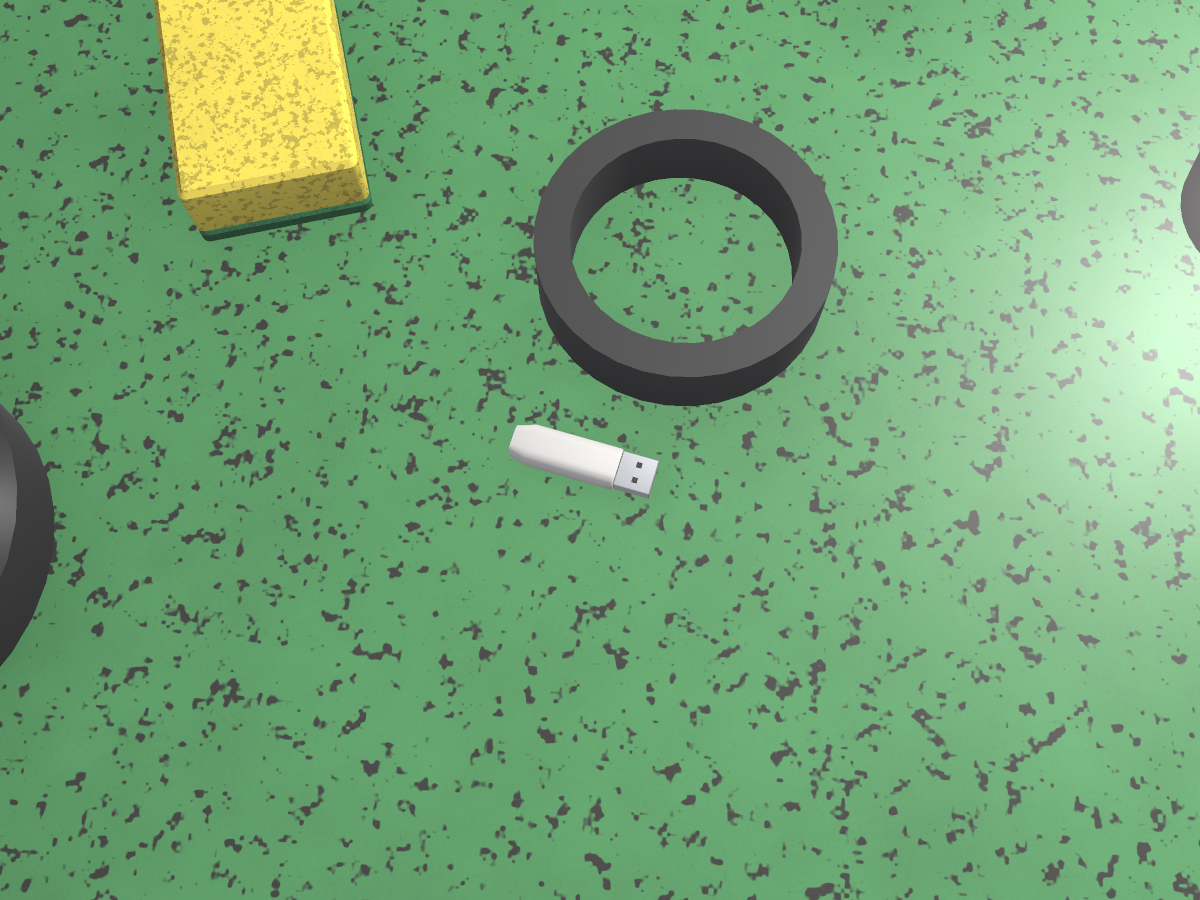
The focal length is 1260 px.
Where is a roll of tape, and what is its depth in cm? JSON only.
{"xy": [700, 158], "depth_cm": 43.6}
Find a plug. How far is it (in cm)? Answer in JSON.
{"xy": [583, 459], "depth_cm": 40.3}
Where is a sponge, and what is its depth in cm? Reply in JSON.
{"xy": [260, 114], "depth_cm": 42.3}
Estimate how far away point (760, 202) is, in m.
0.441
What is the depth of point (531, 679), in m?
0.387
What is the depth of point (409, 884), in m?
0.367
